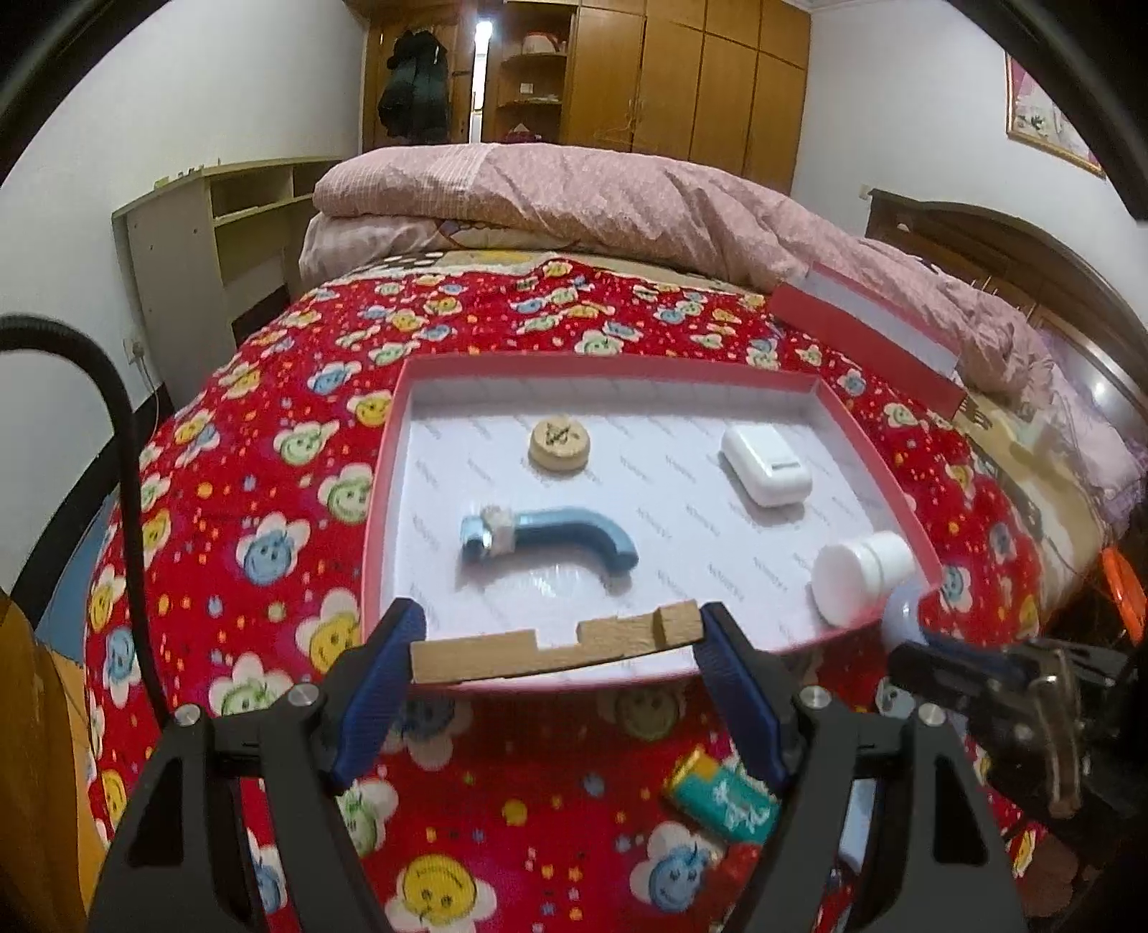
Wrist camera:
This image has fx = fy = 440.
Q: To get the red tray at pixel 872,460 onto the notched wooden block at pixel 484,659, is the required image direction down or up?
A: down
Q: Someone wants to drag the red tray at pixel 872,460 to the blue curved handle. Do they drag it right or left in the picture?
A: left
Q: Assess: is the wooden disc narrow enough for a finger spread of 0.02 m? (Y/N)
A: N
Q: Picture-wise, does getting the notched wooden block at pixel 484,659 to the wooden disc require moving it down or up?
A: up
